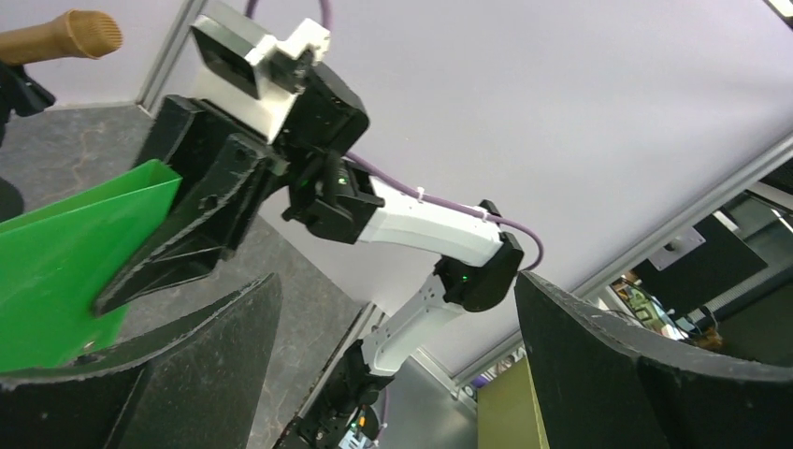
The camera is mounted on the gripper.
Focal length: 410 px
Question: Tell me how far the end effector's fingertips are from the folder near x=70, y=242. (Unit: m) Leave out the unit.
Answer: 0.137

